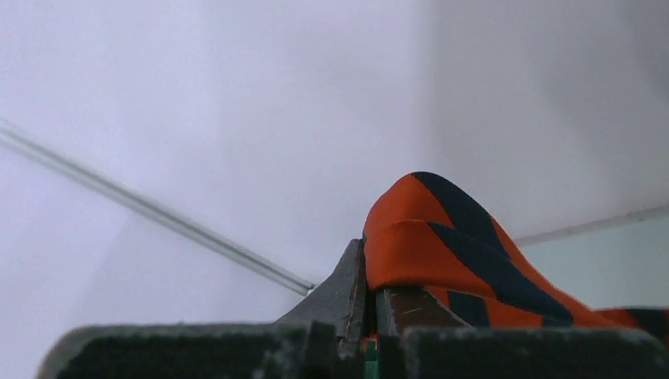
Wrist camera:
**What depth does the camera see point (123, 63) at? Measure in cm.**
61 centimetres

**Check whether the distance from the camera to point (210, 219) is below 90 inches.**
yes

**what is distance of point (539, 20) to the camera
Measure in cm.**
38 centimetres

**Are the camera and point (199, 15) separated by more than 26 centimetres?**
yes

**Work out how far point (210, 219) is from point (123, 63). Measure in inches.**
17 inches

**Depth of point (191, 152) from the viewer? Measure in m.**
0.74 metres

